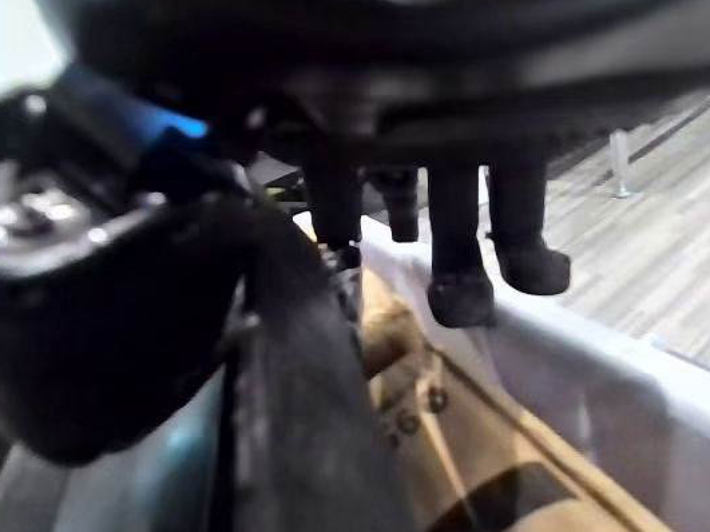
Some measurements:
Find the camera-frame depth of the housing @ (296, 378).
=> Approx. 4.8 centimetres.
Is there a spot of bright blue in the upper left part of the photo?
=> Yes, there is.
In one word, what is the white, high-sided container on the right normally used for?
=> Storage
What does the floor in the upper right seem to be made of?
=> It seems to be made of wood or wood-look planks.
